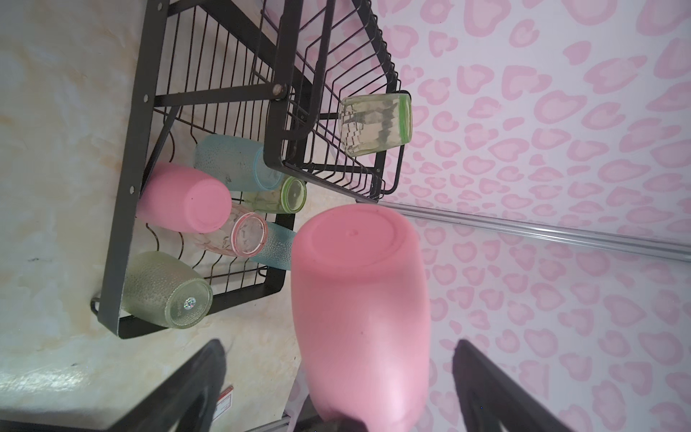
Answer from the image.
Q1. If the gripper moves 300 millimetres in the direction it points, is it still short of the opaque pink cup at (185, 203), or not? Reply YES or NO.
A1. NO

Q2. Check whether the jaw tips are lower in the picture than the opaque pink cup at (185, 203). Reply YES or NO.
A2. YES

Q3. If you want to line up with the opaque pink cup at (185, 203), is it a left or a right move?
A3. left

